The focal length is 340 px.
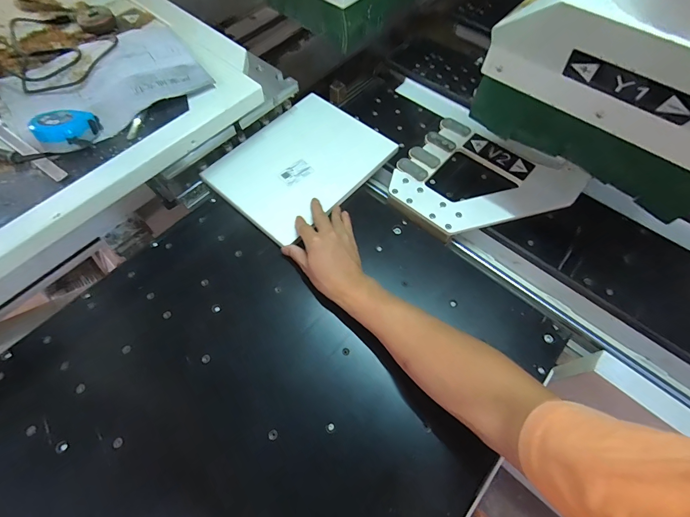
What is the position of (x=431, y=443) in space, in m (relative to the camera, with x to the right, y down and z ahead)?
(0.109, 0.234, 0.433)

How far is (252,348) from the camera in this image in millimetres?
485

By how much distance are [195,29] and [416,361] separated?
69.2 centimetres

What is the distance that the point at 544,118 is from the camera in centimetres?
48.1

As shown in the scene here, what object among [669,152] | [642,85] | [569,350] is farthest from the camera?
[569,350]

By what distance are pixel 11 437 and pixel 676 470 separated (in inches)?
26.74

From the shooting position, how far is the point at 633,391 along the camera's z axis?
1.539ft

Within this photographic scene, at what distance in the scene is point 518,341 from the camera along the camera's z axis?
50.1 centimetres

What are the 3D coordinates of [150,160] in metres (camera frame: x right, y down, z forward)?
(-0.287, -0.145, 0.482)

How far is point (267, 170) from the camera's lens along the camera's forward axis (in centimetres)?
60.8

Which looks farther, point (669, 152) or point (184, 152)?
point (184, 152)

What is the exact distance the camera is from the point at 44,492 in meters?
0.41

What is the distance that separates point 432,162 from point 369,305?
0.32m

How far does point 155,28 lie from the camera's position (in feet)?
2.04

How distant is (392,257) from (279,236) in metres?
0.19

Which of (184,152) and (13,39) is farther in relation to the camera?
(13,39)

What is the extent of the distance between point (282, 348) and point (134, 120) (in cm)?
40.4

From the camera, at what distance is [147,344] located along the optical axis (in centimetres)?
48.7

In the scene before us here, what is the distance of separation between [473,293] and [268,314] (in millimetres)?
318

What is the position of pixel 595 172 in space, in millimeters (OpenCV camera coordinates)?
(360, -125, 491)

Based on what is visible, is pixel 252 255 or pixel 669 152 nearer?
pixel 669 152

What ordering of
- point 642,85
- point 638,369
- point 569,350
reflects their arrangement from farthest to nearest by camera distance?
point 569,350, point 638,369, point 642,85

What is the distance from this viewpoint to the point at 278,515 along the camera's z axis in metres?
0.40
